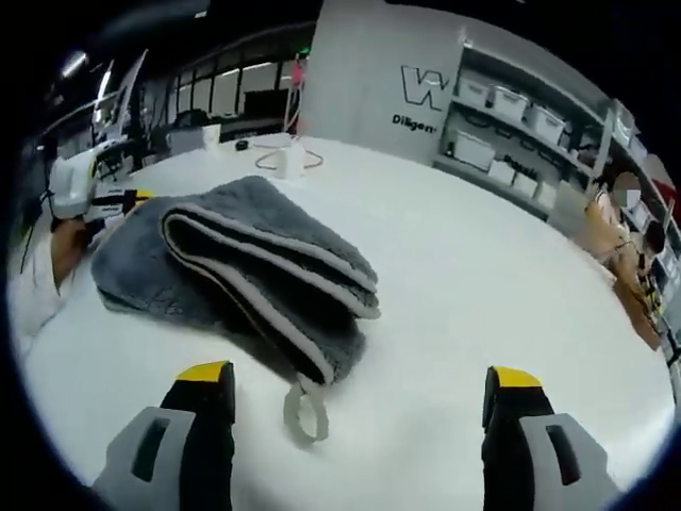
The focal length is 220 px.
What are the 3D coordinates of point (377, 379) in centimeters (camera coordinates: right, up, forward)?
(1.9, -8.6, 15.3)

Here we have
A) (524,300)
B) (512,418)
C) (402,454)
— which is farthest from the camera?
(524,300)

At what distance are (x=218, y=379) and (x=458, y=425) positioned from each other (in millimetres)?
160

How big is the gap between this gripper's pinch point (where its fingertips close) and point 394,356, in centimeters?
5.6

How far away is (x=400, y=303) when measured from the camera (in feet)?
0.759

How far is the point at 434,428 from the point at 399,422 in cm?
2.7

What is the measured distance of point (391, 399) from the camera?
14.0 cm

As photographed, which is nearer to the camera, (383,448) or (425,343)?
(383,448)

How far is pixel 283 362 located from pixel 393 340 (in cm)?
9.5

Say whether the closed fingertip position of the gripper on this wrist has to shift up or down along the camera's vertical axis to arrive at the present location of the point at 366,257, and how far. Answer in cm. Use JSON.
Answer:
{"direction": "up", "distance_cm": 6.5}

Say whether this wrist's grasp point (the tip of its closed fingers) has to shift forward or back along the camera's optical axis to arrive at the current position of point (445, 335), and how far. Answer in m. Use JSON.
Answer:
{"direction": "forward", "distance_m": 0.073}

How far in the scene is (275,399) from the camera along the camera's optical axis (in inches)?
4.90

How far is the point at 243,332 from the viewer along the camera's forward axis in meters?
0.164

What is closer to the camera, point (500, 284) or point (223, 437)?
point (223, 437)

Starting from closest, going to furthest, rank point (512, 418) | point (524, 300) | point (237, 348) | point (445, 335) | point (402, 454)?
point (512, 418)
point (402, 454)
point (237, 348)
point (445, 335)
point (524, 300)

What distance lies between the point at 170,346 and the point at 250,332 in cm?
7.4

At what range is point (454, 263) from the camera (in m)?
0.335

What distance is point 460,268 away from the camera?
323 millimetres

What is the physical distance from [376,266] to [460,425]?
0.206 m

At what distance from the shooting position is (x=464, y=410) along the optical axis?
0.133m

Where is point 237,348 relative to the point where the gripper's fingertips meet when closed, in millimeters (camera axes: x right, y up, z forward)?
(-100, -10, 24)

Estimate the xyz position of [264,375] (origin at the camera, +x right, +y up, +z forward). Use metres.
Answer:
(-0.062, -0.079, 0.138)

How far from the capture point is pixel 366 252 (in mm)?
309

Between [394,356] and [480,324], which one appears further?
[480,324]

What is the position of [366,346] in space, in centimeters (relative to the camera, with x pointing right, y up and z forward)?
(1.2, -6.8, 17.8)

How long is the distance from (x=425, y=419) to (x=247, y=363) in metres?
0.136

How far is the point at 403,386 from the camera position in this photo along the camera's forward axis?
150mm
